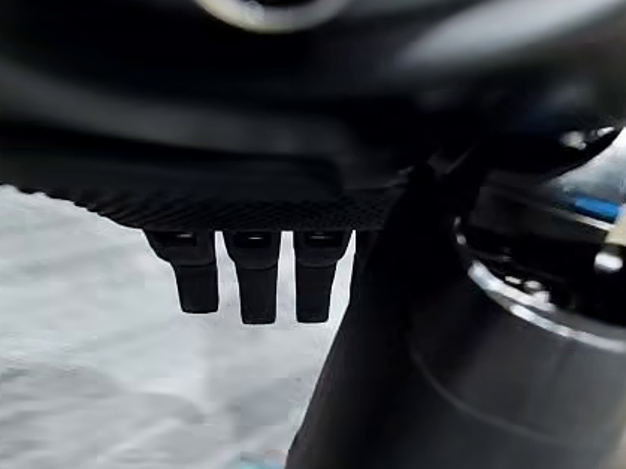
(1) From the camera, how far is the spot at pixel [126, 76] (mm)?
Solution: 57 millimeters
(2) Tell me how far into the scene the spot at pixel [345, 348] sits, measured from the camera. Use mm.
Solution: 76 millimeters
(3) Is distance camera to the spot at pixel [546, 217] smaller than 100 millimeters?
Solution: yes
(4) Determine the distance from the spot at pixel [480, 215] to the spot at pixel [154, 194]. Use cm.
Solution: 4.9 centimeters
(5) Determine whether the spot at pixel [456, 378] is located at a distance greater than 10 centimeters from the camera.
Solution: no
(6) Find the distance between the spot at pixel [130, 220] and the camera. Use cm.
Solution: 8.5 centimeters
